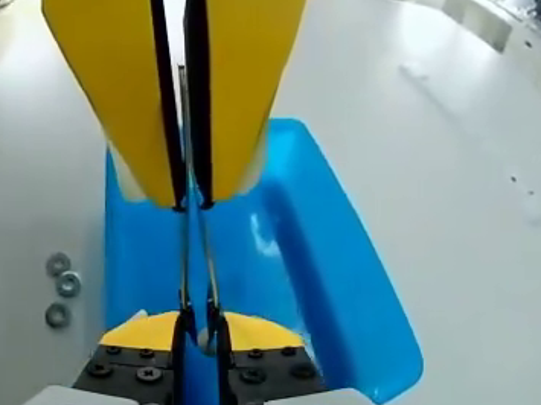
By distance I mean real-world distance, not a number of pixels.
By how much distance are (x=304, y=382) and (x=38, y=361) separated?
0.473 ft

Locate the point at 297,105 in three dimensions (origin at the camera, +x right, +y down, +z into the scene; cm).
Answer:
(2.9, -9.3, 30.5)

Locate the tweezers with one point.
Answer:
(185, 273)

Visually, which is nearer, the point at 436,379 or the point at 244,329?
the point at 244,329

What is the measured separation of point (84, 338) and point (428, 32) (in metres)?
0.814

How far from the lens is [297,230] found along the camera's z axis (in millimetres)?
204

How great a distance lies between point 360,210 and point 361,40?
361 millimetres

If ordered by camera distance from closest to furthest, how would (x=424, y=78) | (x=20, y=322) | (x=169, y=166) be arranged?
1. (x=169, y=166)
2. (x=20, y=322)
3. (x=424, y=78)

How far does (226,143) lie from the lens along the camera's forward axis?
59 mm

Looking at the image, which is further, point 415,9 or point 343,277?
point 415,9

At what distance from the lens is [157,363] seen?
0.241ft

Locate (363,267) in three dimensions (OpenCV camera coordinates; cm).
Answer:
(4.6, 3.2, 15.2)

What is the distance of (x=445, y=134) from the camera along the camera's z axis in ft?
1.075

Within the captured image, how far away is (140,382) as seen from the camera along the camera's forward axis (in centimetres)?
6.4

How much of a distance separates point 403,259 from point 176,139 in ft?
0.651

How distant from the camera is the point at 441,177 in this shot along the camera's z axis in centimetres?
27.6

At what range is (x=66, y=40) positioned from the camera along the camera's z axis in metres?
0.042

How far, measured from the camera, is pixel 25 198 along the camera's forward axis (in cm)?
18.3
